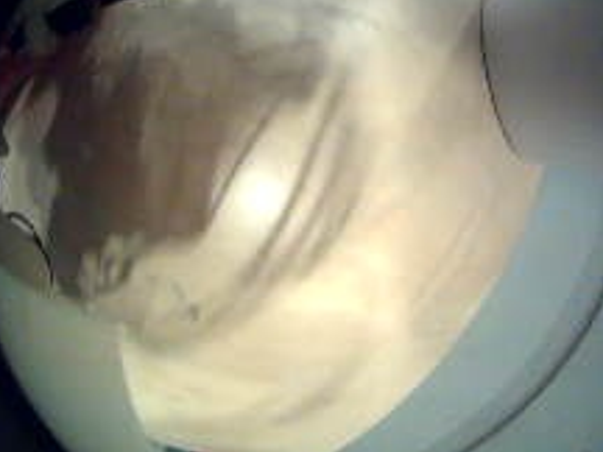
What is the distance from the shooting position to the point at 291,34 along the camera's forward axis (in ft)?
0.217

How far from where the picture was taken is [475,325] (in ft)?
1.283

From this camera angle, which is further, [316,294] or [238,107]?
[316,294]

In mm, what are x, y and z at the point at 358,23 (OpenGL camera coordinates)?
(22, 93, -66)

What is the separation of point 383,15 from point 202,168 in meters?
0.113

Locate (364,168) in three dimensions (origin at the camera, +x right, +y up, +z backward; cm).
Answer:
(2.9, 2.7, -9.4)

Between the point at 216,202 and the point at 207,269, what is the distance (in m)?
0.033

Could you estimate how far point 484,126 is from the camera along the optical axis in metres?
0.095

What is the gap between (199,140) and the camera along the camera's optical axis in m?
0.078

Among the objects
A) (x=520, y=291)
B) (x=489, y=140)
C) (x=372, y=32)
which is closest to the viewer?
(x=372, y=32)

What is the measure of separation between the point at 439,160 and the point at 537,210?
50.2 cm

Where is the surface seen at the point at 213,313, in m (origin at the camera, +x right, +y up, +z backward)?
(-0.048, -0.048, -0.109)

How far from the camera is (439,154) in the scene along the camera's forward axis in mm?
97

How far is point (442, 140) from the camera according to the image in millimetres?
94

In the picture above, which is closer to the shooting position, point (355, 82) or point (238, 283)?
point (355, 82)

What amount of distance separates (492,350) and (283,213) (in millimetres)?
591

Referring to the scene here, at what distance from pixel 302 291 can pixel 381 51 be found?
129 millimetres

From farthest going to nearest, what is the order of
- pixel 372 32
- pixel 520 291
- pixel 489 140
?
pixel 520 291 → pixel 489 140 → pixel 372 32

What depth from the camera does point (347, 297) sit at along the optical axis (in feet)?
0.396

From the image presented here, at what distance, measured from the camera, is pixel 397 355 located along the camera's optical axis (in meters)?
0.161

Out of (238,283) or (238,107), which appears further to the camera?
(238,283)

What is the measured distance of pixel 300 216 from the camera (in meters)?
0.097

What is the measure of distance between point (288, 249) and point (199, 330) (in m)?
0.073
